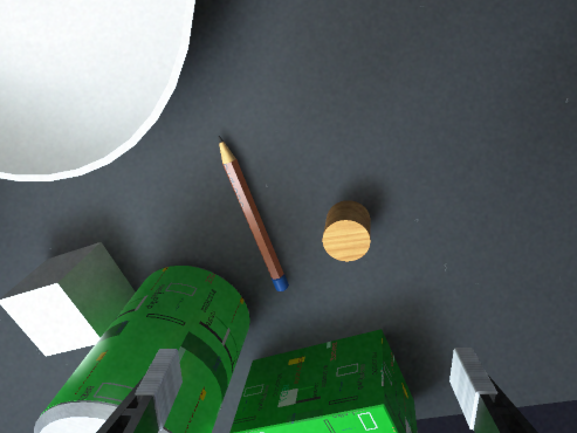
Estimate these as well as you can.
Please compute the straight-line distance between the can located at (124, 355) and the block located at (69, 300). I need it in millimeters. About 62 millimeters.
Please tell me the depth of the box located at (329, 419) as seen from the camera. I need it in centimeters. About 22.9 centimeters.
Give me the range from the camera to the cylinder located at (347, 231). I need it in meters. About 0.216 meters.
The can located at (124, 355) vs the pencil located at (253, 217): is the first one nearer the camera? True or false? True.
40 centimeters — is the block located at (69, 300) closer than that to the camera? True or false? True.
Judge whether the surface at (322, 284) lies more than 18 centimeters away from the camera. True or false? True.
